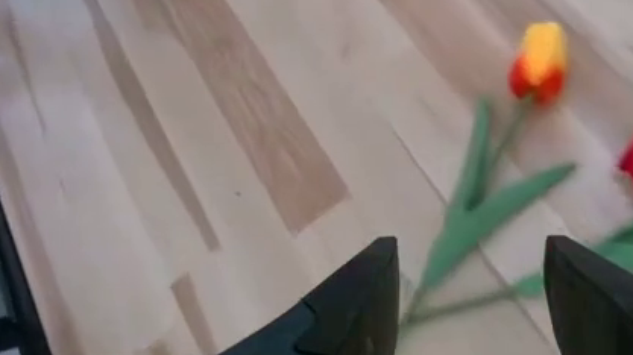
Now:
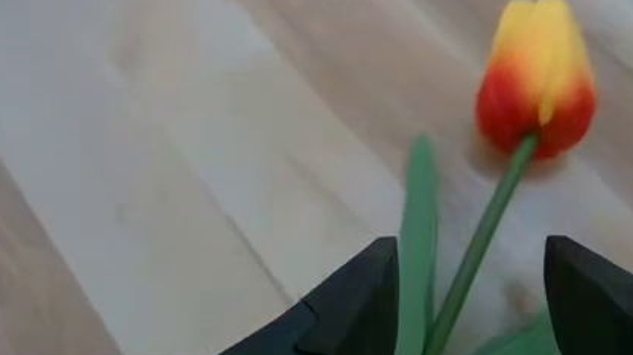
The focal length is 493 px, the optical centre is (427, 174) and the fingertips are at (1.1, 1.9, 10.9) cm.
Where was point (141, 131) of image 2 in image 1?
[354, 89]
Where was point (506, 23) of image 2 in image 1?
[523, 37]
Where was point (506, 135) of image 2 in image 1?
[521, 93]
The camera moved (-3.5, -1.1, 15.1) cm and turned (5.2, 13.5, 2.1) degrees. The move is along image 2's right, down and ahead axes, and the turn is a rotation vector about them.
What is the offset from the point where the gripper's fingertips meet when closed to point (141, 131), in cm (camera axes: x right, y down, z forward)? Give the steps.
In image 1: (354, 89)
Lens distortion: small
Corrected for the turn = (354, 89) rotated by (-5.2, -13.5, -2.1) degrees = (228, 136)
Parallax in x = 228 - 141 = 87 px
Pixels from centre = 228 - 427 = -199 px
Depth = (focal length · move right - pixels from centre · move ahead) / parallax = (493 · (-3.5) - (-199) · 15.1) / 87 = (-1725.5 - (-3004.9)) / 87 = 1279.4 / 87 = 14.7 cm
Right of the camera = (x - centre x) · depth / focal length = (141 - 427) · 14.7 / 493 = -8.5 cm
Down from the camera = (y - centre y) · depth / focal length = (131 - 174) · 14.7 / 493 = -1.3 cm
Offset = (right, down, depth) - fingertips = (-8.5, -1.3, 14.7) - (1.1, 1.9, 10.9) = (-9.6, -3.2, 3.8) cm
Between the fingers? no
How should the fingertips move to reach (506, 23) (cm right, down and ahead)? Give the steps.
In image 1: (523, 37)
Lens distortion: small
Corrected for the turn = (523, 37) rotated by (-5.2, -13.5, -2.1) degrees = (401, 85)
Parallax in x = 401 - 506 = -105 px
Pixels from centre = 401 - 427 = -26 px
Depth = (focal length · move right - pixels from centre · move ahead) / parallax = (493 · (-3.5) - (-26) · 15.1) / (-105) = (-1725.5 - (-392.6)) / (-105) = -1332.9 / (-105) = 12.7 cm
Right of the camera = (x - centre x) · depth / focal length = (506 - 427) · 12.7 / 493 = 2.0 cm
Down from the camera = (y - centre y) · depth / focal length = (23 - 174) · 12.7 / 493 = -3.9 cm
Offset = (right, down, depth) - fingertips = (2.0, -3.9, 12.7) - (1.1, 1.9, 10.9) = (0.9, -5.8, 1.8) cm
Between the fingers? no
